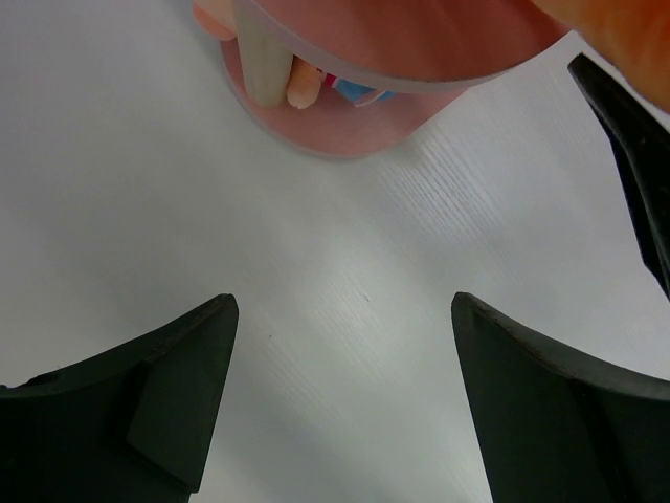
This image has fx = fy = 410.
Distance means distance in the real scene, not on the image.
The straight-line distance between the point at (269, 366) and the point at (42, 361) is 17.0 cm.
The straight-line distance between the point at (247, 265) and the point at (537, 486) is 27.1 cm.
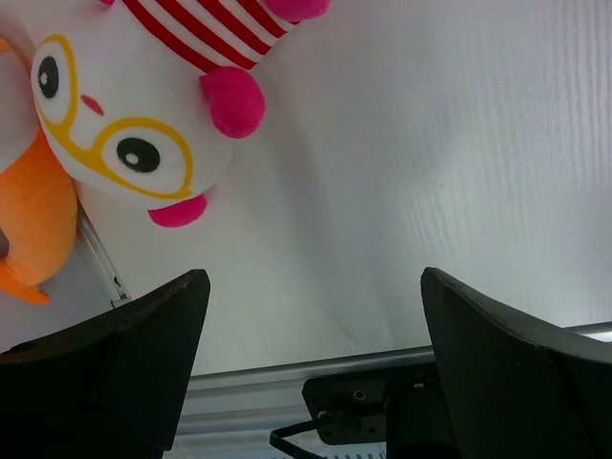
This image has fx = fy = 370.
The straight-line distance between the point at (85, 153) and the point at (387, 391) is 27.2 cm.
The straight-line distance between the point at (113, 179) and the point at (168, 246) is 10.3 cm.
